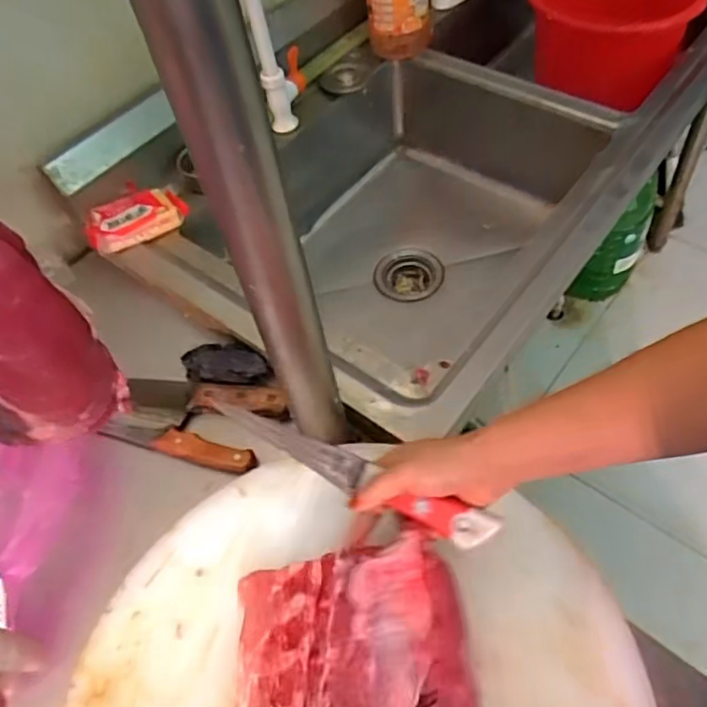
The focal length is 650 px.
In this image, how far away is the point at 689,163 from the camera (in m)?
1.437

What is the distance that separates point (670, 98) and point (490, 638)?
0.769 meters

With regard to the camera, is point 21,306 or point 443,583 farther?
point 443,583

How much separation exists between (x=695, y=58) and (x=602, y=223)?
15.57 inches

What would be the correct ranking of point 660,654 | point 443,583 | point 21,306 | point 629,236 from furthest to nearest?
point 629,236, point 660,654, point 443,583, point 21,306

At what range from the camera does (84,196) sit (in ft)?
2.991

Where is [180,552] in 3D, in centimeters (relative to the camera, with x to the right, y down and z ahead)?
(-15.8, 18.2, 62.6)

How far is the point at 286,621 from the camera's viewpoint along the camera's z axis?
1.821 feet

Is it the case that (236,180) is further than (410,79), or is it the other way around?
(410,79)

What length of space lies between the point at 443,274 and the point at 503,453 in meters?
0.613

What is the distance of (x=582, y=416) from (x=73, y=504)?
20.03 inches

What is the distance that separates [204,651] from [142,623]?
64 mm

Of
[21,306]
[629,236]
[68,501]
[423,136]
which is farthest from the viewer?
[629,236]

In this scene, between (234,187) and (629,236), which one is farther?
(629,236)

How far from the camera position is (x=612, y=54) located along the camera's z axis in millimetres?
995

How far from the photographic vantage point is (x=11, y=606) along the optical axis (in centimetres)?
63.3

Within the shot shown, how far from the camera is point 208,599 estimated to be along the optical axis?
1.947ft

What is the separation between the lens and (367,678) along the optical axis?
49.0 cm

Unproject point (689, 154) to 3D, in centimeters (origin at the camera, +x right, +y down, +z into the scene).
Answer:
(76.4, -45.1, 140.8)

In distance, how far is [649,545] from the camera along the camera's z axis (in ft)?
4.218

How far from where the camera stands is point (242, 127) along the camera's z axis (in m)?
0.363

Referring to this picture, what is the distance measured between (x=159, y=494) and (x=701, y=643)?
1.041m

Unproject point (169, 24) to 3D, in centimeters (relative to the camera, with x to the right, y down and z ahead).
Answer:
(-9.0, -16.1, 31.2)
